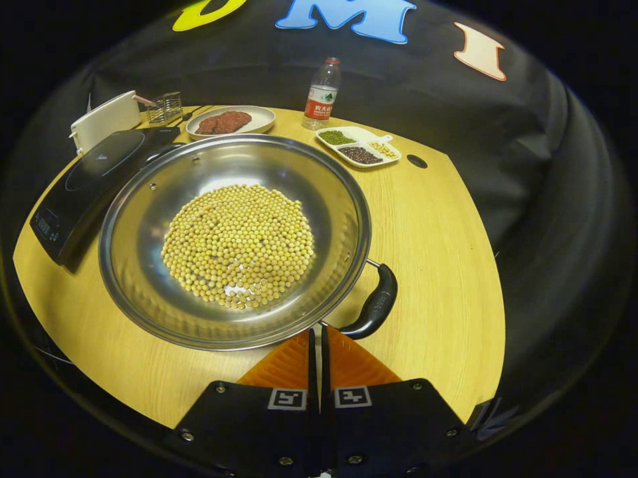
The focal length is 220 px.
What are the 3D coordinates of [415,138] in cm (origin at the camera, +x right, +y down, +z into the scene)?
(28.6, -33.8, 52.1)

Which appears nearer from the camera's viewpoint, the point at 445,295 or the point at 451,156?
the point at 445,295

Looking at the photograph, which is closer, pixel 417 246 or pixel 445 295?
pixel 445 295

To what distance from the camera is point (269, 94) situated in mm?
477

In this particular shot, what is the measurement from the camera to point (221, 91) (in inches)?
18.05

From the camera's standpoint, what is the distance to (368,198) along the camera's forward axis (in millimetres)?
319

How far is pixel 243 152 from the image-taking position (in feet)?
0.773

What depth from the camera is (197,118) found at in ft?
1.222

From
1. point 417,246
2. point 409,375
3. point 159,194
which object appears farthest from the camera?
point 417,246

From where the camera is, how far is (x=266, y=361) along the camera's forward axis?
0.094 metres

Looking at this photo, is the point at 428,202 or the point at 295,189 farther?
the point at 428,202

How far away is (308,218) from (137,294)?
19.5 centimetres

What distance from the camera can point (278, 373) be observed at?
0.083 metres

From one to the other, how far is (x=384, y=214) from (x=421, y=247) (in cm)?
7.7

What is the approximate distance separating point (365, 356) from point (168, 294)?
0.568ft

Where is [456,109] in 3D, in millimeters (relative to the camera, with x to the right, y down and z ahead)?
(385, -410, 392)

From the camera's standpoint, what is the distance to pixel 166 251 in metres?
0.182

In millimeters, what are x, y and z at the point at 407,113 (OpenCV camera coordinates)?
(250, -397, 460)

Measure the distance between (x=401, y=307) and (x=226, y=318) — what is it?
7.17 inches

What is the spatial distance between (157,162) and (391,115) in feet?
1.876

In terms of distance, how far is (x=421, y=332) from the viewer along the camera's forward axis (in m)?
0.200

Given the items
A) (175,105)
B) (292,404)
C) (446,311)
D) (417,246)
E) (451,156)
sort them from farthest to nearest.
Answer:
(451,156)
(175,105)
(417,246)
(446,311)
(292,404)

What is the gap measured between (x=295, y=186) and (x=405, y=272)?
0.179m
